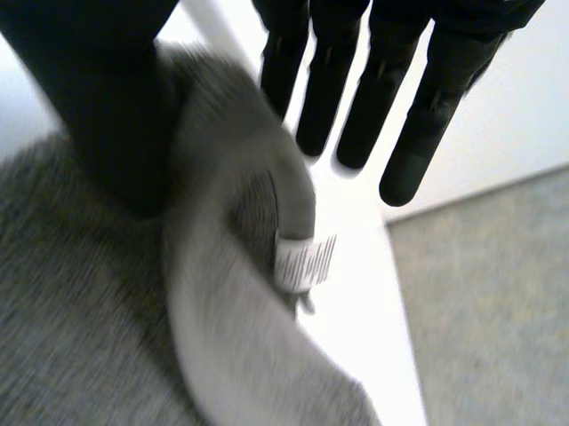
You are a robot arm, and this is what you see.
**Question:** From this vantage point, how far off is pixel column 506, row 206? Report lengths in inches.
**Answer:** 28.9 in.

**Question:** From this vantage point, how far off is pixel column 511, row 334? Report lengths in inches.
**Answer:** 22.7 in.

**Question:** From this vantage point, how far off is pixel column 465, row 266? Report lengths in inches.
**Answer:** 27.3 in.

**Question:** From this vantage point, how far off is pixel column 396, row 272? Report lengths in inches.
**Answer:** 30.2 in.

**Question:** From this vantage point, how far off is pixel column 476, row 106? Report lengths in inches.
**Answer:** 25.2 in.

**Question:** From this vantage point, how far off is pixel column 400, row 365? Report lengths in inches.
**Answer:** 20.7 in.

